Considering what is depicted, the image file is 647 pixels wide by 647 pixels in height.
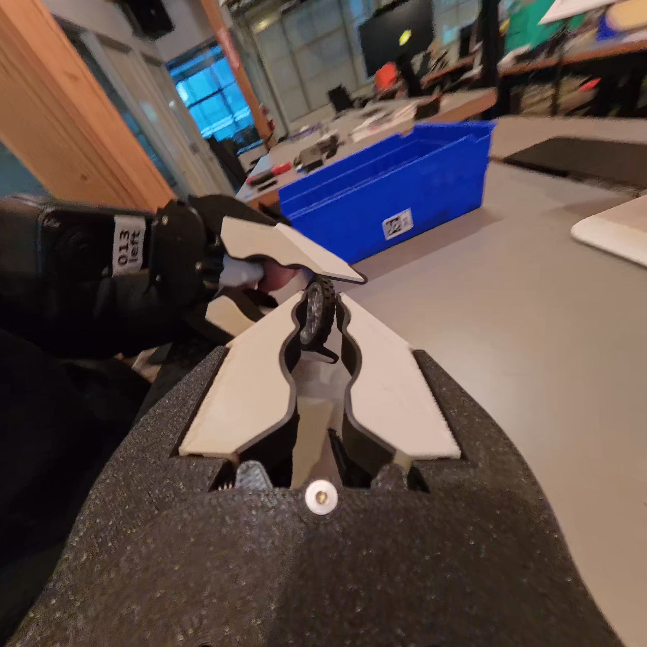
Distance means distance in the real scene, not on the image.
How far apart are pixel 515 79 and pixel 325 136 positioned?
6.887 feet

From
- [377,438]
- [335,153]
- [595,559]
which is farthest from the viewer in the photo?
[335,153]

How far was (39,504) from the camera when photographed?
221 millimetres

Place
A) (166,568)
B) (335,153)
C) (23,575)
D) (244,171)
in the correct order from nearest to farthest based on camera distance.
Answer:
(166,568)
(23,575)
(335,153)
(244,171)

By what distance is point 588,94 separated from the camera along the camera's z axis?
250.1 centimetres

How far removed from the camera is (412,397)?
0.08 m

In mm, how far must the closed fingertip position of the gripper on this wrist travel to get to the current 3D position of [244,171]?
2579

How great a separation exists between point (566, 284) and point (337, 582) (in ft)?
1.01

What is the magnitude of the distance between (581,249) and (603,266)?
0.03 m

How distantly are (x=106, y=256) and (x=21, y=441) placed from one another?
0.636 ft

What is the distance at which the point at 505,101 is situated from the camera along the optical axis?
214.8 centimetres

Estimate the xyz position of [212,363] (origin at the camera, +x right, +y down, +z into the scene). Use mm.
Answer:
(-36, 13, 88)

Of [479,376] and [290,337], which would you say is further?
[479,376]

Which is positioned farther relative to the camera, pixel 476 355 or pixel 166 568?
pixel 476 355

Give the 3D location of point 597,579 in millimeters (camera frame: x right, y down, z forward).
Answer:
(125, 116, 123)

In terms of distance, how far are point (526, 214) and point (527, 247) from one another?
76mm

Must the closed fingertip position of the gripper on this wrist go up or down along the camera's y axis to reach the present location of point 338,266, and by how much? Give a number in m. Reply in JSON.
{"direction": "up", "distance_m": 0.019}

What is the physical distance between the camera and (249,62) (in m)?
4.83

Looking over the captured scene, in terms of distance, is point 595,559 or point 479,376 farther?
point 479,376

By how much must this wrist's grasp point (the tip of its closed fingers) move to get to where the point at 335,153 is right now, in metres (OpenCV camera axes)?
(0.034, -0.473, 0.628)

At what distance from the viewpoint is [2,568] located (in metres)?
0.19

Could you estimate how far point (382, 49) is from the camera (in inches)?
173.67

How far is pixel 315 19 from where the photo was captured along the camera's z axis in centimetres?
479.6

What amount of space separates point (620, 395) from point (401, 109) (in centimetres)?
113.1

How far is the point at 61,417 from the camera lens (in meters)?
0.26

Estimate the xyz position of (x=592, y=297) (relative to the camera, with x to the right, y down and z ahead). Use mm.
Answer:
(225, -22, 227)

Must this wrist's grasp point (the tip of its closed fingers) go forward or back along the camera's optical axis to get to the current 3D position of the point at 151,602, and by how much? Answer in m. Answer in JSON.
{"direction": "back", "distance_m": 0.113}
